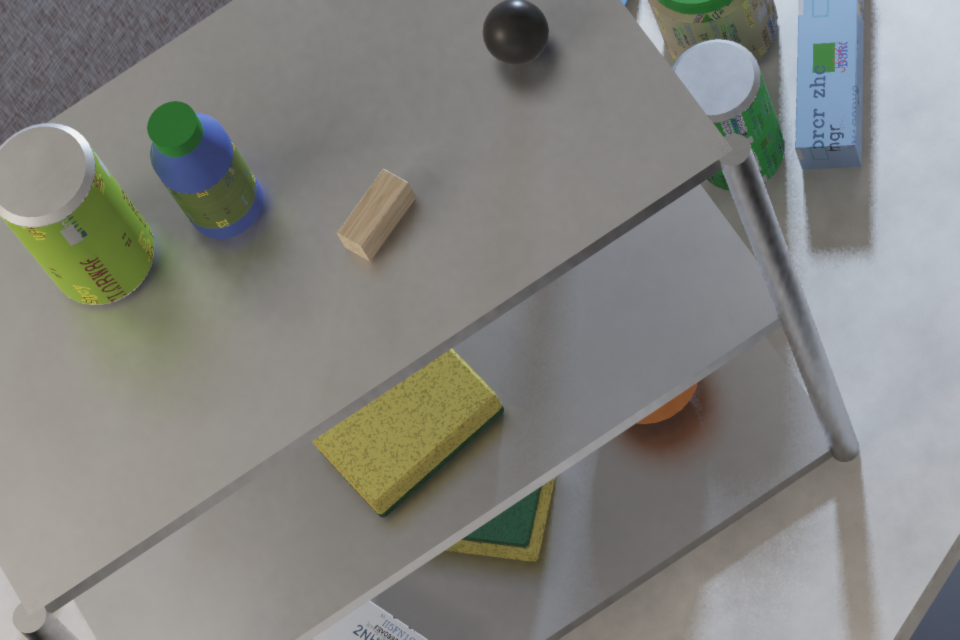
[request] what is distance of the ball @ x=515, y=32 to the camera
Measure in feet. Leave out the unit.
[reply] 7.1
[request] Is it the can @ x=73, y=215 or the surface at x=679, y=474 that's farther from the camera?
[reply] surface at x=679, y=474
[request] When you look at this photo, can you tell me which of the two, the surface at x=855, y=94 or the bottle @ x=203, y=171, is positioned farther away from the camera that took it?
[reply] surface at x=855, y=94
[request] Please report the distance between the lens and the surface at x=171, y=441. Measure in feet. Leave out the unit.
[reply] 7.1
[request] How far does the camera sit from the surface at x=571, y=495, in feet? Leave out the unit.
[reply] 8.5
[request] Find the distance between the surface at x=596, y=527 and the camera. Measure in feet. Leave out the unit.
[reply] 8.5
